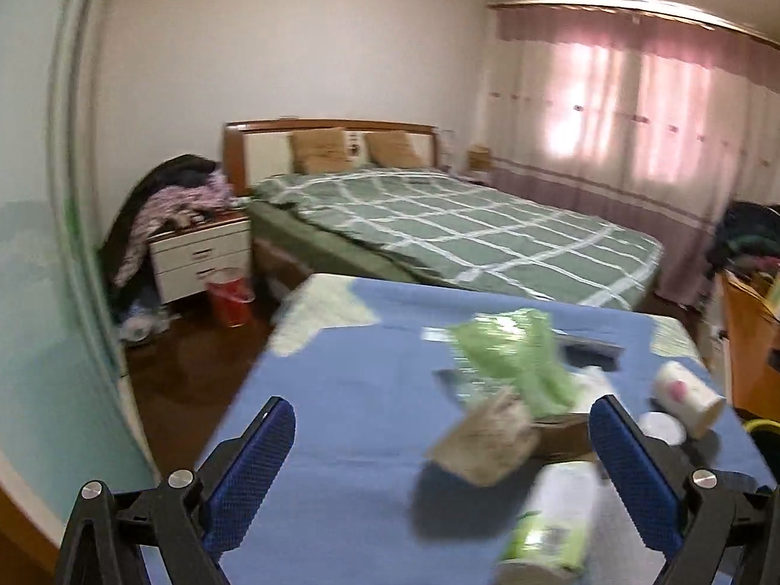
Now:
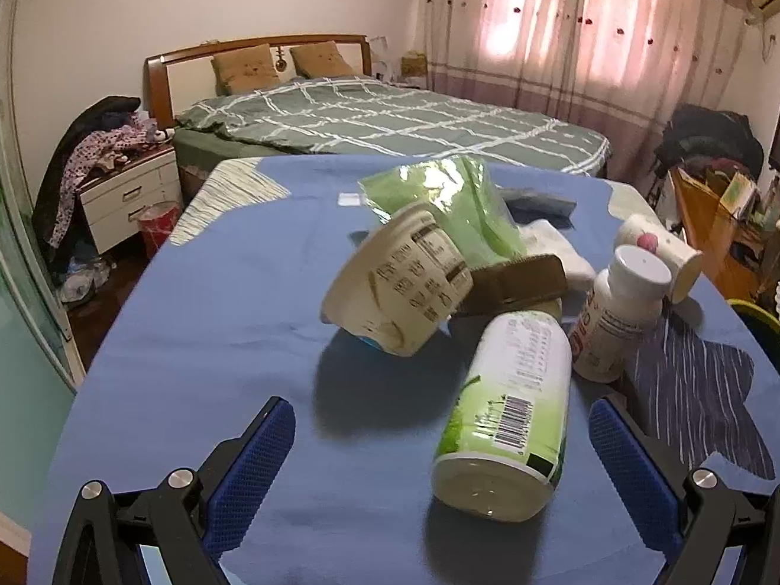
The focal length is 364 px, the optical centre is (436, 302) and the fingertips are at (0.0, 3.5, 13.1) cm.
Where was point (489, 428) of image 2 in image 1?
[538, 545]
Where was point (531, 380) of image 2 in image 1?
[570, 515]
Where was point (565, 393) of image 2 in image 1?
[594, 524]
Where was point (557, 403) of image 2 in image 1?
[587, 531]
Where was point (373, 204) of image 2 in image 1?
[456, 349]
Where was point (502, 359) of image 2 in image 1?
[552, 500]
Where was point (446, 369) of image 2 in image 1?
[508, 497]
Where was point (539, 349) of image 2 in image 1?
[578, 493]
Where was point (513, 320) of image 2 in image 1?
[562, 470]
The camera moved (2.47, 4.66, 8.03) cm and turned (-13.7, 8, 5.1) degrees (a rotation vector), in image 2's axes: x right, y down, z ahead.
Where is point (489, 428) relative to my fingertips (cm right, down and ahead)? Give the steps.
Same point in image 1: (538, 545)
Lens distortion: too large to triangulate
Estimated depth ≈ 13.0 cm
Right of the camera ≈ 2.0 cm
Down from the camera ≈ 4.7 cm
Offset = (right, down, depth) − fingertips = (2.0, 4.7, 13.0) − (0.0, 3.5, 13.1) = (2.0, 1.2, -0.1) cm
Between the fingers? maybe
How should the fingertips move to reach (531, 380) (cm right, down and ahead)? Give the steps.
Same point in image 1: (570, 515)
Lens distortion: too large to triangulate
Estimated depth ≈ 15.1 cm
Right of the camera ≈ 4.1 cm
Down from the camera ≈ 3.3 cm
Offset = (right, down, depth) − fingertips = (4.1, 3.3, 15.1) − (0.0, 3.5, 13.1) = (4.1, -0.2, 2.0) cm
Between the fingers? no
